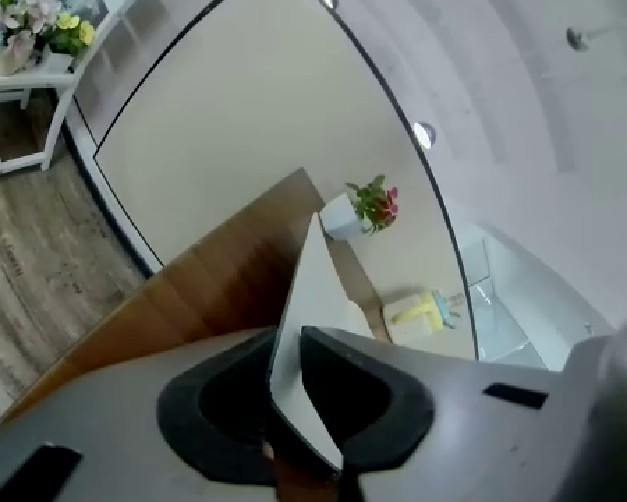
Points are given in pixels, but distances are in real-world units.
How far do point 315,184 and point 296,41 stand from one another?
0.345m

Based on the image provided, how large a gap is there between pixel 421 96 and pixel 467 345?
16.438 ft

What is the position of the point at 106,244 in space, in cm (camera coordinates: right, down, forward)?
(-75.4, -0.2, 56.3)

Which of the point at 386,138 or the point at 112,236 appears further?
the point at 112,236

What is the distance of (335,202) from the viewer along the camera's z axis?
398mm

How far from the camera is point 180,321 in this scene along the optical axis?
9.0 centimetres

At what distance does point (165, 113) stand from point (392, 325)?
0.835 metres

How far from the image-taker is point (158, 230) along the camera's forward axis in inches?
23.41

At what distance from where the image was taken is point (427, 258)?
56.0 cm

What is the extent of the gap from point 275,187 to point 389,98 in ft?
1.166

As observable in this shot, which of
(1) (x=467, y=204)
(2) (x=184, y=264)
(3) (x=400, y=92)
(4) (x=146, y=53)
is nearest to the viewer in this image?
(2) (x=184, y=264)

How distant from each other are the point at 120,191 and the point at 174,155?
0.304 metres

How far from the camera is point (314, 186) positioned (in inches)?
19.15

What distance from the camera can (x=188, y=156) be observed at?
475mm

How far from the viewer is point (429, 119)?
155.09 inches

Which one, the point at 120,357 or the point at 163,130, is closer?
the point at 120,357

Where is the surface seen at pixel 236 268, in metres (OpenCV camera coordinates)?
(-0.054, 0.013, 0.143)

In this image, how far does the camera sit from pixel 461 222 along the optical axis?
3.117 metres

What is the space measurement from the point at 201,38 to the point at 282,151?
1.257 feet

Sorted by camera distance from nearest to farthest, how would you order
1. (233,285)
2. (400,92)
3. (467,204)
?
(233,285) < (467,204) < (400,92)

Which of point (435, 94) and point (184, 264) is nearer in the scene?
point (184, 264)

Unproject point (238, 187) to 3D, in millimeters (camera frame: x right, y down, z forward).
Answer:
(-192, -164, 507)

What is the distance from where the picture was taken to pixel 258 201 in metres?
0.214
